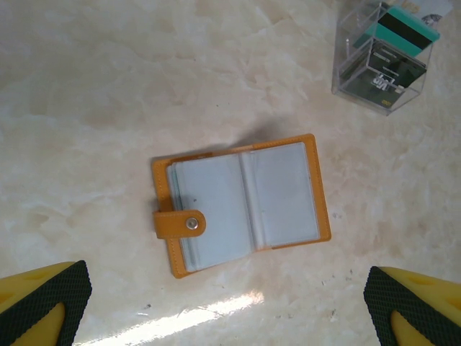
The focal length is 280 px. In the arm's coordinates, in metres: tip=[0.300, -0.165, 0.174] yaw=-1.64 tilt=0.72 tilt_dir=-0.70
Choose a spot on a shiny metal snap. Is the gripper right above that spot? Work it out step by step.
Shiny metal snap: pixel (191, 223)
Spot straight below the gripper: (137, 234)
Error right in the image ≈ 0.035 m
Error up in the image ≈ 0.010 m
Image right, in the arm's axes = (cos(yaw), sin(yaw)) = (cos(-1.64), sin(-1.64)) = (-0.069, -0.998)
Image up, in the arm's axes = (-sin(yaw), cos(yaw)) = (0.998, -0.069)
Move = error right × image right + error up × image up = 0.035 × (-0.069, -0.998) + 0.010 × (0.998, -0.069) = (0.008, -0.036) m
Target = tip + move = (0.300, -0.165) + (0.008, -0.036) = (0.308, -0.201) m
Distance to move = √(0.008² + (-0.036)²) = 0.037 m
Lined up (within 0.02 m)? 0.037 ≥ 0.02, so no
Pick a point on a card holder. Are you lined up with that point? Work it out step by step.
Card holder: pixel (256, 194)
Spot straight below the gripper: (137, 234)
Error right in the image ≈ 0.108 m
Error up in the image ≈ 0.036 m
Image right, in the arm's axes = (cos(yaw), sin(yaw)) = (cos(-1.64), sin(-1.64)) = (-0.069, -0.998)
Image up, in the arm's axes = (-sin(yaw), cos(yaw)) = (0.998, -0.069)
Move = error right × image right + error up × image up = 0.108 × (-0.069, -0.998) + 0.036 × (0.998, -0.069) = (0.028, -0.110) m
Target = tip + move = (0.300, -0.165) + (0.028, -0.110) = (0.328, -0.275) m
Distance to move = √(0.028² + (-0.110)²) = 0.114 m
Lined up (within 0.02 m)? 0.114 ≥ 0.02, so no
